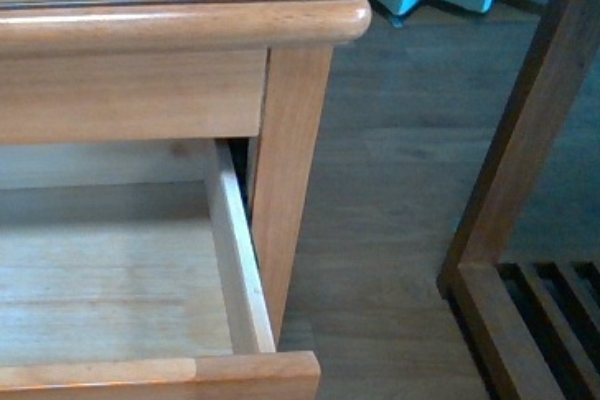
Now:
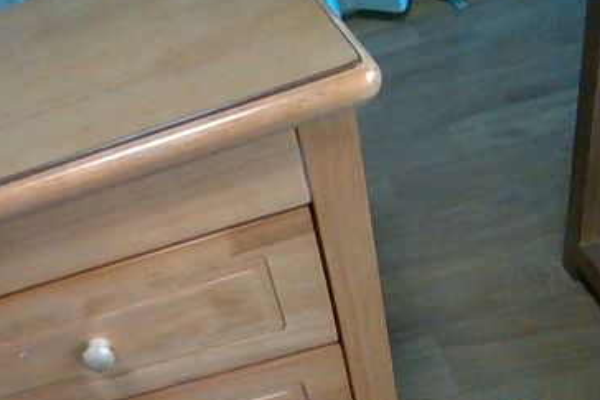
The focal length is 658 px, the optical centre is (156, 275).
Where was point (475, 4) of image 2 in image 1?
[410, 28]
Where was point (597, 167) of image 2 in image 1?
[495, 196]
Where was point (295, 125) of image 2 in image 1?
[271, 45]
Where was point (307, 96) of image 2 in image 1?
[295, 13]
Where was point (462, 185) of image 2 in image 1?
[363, 188]
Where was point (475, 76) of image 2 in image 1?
[396, 93]
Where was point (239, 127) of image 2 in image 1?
[216, 26]
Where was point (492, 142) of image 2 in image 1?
[397, 156]
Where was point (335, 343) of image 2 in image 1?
hidden
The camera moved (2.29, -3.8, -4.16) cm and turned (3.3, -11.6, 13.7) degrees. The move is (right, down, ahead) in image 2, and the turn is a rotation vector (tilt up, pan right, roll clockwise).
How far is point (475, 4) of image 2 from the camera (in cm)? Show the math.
Same point in image 1: (410, 28)
Lens distortion: small
Corrected for the turn = (410, 28) rotated by (-3.3, 11.6, -13.7) degrees = (499, -24)
Disparity in y = -24 - 4 = -28 px
Pixels from centre = -24 - 275 = -299 px
Depth = (focal length × move down - pixels from centre × move ahead) / disparity = (658 × (-3.8) - (-299) × (-4.16)) / (-28) = (-2500.4 - 1243.84) / (-28) = -3744.24 / (-28) = 133.7 cm
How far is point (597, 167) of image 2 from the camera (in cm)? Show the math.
Same point in image 1: (495, 196)
Lens distortion: too large to triangulate
Estimated depth ≈ 68.0 cm
